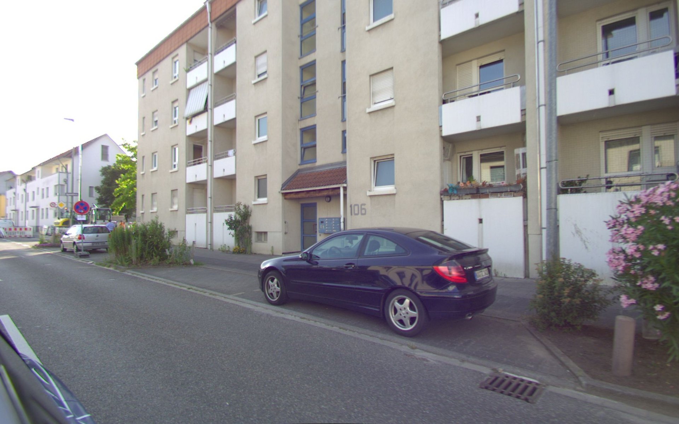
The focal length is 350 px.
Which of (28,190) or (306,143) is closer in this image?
(306,143)

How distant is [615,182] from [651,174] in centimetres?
74

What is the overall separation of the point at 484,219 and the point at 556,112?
176 inches

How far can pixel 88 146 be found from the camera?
52.0m

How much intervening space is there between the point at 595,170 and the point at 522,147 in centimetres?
183

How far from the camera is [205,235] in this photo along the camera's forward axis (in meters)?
19.2

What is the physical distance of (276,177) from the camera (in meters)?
15.2

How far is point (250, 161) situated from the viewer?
16.5 metres

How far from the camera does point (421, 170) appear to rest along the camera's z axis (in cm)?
1059

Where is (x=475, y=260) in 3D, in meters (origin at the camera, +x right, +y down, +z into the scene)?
(1.84, 0.63, 4.58)

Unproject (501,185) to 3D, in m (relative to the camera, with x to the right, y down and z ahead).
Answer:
(4.90, -0.72, 10.33)

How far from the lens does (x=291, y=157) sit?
15407 millimetres

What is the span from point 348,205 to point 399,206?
3.11 meters

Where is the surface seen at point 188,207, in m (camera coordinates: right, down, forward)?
(-8.73, -0.18, 21.11)

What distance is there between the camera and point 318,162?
14.9m

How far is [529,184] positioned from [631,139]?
8.30 feet

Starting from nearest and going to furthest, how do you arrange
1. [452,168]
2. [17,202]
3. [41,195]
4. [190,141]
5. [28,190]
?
[452,168] → [190,141] → [41,195] → [28,190] → [17,202]

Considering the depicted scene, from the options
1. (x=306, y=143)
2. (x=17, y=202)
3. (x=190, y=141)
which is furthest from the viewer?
(x=17, y=202)

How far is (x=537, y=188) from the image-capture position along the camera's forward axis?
335 inches

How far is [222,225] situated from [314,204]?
583cm

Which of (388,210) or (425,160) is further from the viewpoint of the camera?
(388,210)

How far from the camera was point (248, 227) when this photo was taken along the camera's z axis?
53.6 ft

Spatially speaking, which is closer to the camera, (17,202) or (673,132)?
(673,132)
